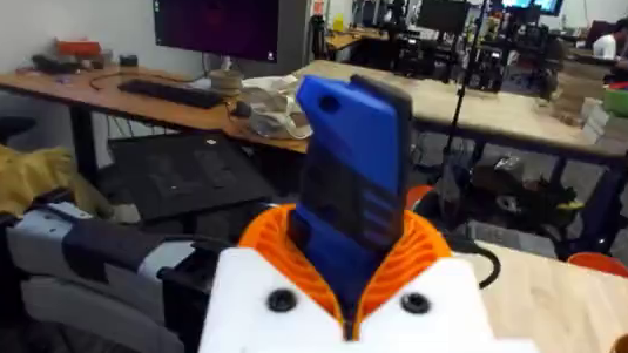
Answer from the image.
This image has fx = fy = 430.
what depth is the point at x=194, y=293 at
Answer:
350 millimetres or so.
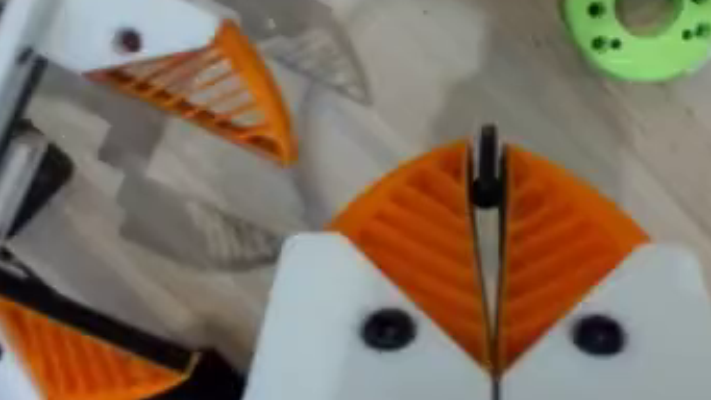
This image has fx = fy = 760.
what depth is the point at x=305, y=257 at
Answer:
162 millimetres or so.
